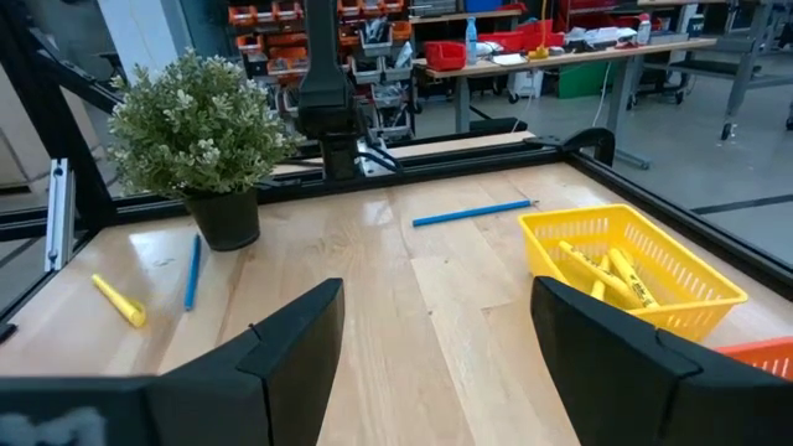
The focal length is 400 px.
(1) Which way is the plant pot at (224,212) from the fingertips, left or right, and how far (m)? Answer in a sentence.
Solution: The arm's lateral step to align the jaws with the plant pot at (224,212) is 0.211 m to the left.
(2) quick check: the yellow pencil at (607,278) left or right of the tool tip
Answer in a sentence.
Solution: Horizontally, the yellow pencil at (607,278) is offset from the gripper to the right.
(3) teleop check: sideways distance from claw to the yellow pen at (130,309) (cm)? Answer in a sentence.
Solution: The sideways correction needed to align the end effector with the yellow pen at (130,309) is 28.0 cm to the left.
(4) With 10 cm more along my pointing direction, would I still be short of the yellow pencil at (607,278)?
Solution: Yes.
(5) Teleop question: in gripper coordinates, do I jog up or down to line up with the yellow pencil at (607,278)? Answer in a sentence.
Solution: For pointing at the yellow pencil at (607,278), the required vertical shift in the tool frame is down.
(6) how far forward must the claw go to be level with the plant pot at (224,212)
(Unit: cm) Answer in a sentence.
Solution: The remaining forward travel before the fingers are even with the plant pot at (224,212) is 33.6 cm.
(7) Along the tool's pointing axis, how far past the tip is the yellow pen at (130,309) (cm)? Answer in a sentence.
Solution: Projected onto the approach axis, the distance from the fingertips to the yellow pen at (130,309) comes to 24.5 cm.
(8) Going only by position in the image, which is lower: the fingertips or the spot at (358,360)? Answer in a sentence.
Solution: In the image, the spot at (358,360) appears lower than the fingertips.
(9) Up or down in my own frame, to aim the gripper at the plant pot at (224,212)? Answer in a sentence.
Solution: To aim directly at the plant pot at (224,212), the end effector must shift, in its own frame, down.
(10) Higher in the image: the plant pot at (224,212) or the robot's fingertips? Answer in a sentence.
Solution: The plant pot at (224,212) is higher in the image.
